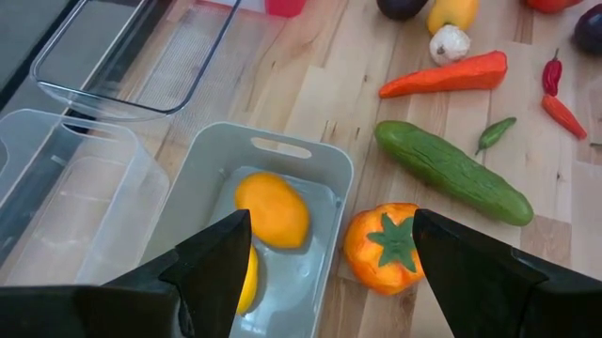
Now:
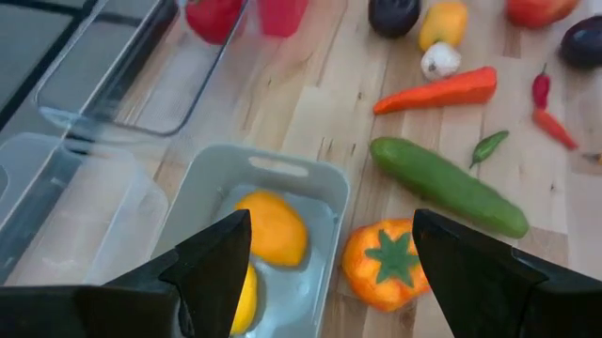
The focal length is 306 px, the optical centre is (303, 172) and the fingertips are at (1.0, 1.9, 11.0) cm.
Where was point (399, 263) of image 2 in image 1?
[401, 247]
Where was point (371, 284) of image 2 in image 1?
[372, 267]
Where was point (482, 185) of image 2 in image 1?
[487, 172]
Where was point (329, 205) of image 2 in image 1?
[332, 188]
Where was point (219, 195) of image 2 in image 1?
[221, 176]
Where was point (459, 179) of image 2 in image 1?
[464, 165]
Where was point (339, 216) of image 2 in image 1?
[341, 200]
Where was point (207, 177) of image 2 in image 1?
[209, 157]
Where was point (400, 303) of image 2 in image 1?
[401, 288]
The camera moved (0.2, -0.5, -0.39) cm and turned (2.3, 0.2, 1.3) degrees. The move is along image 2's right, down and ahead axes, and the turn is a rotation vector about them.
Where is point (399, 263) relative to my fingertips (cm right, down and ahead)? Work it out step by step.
In image 1: (401, 247)
Lens distortion: small
With the camera's turn undone = (401, 247) rotated by (-2.3, -0.2, -1.3) degrees = (403, 258)
Disparity in y = 258 - 263 = -5 px, too small to triangulate
Estimated depth ≈ 24.0 cm
Right of the camera = (x - centre x) × depth / focal length = (399 - 303) × 24.0 / 306 = 7.5 cm
Down from the camera = (y - centre y) × depth / focal length = (263 - 172) × 24.0 / 306 = 7.1 cm
Offset = (right, down, depth) - fingertips = (7.5, 7.1, 24.0) - (1.0, 1.9, 11.0) = (6.5, 5.2, 13.0) cm
Between the fingers? no
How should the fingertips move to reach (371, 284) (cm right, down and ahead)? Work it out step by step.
In image 1: (372, 267)
Lens distortion: small
With the camera's turn undone = (372, 267) rotated by (-2.3, -0.2, -1.3) degrees = (374, 279)
Disparity in y = 279 - 284 = -5 px, too small to triangulate
Estimated depth ≈ 24.0 cm
Right of the camera = (x - centre x) × depth / focal length = (371 - 303) × 24.0 / 306 = 5.3 cm
Down from the camera = (y - centre y) × depth / focal length = (284 - 172) × 24.0 / 306 = 8.8 cm
Offset = (right, down, depth) - fingertips = (5.3, 8.8, 24.0) - (1.0, 1.9, 11.0) = (4.3, 6.9, 13.0) cm
Between the fingers? no
